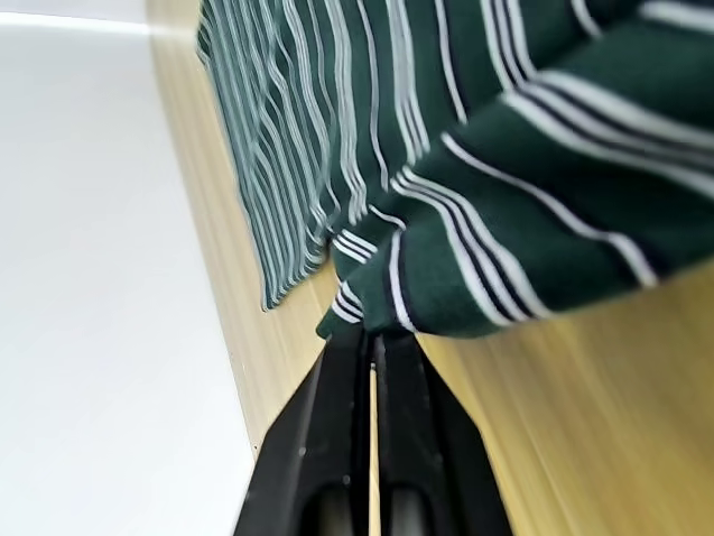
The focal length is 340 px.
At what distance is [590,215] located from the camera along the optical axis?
0.258 ft

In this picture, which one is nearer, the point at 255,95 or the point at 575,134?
the point at 575,134

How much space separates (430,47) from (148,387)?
61.1 centimetres

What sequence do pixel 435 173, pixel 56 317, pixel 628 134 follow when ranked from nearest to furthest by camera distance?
1. pixel 628 134
2. pixel 435 173
3. pixel 56 317

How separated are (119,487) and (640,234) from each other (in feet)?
2.081

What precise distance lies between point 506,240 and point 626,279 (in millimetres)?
27

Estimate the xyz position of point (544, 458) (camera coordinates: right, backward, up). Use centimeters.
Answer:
(6.9, -12.0, -7.0)

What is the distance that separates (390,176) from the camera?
5.55 inches

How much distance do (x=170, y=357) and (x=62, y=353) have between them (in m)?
0.144

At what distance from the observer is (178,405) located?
54.1 centimetres

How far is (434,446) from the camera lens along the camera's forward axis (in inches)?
2.15

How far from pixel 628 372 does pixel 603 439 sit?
0.083ft

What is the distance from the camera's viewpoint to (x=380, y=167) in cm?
14.4

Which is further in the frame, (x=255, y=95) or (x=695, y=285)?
(x=255, y=95)

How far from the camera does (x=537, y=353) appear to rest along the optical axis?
0.119 m

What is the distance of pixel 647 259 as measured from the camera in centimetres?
7.1

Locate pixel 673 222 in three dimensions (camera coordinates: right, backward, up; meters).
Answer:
(0.065, -0.069, 0.009)

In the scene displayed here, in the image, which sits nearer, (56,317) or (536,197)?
(536,197)

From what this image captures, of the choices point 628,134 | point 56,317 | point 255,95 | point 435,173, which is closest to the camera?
point 628,134

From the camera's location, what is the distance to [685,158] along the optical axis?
66mm

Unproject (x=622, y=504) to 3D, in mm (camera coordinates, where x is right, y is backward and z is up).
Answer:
(85, -101, -75)

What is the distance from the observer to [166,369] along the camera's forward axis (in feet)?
1.841
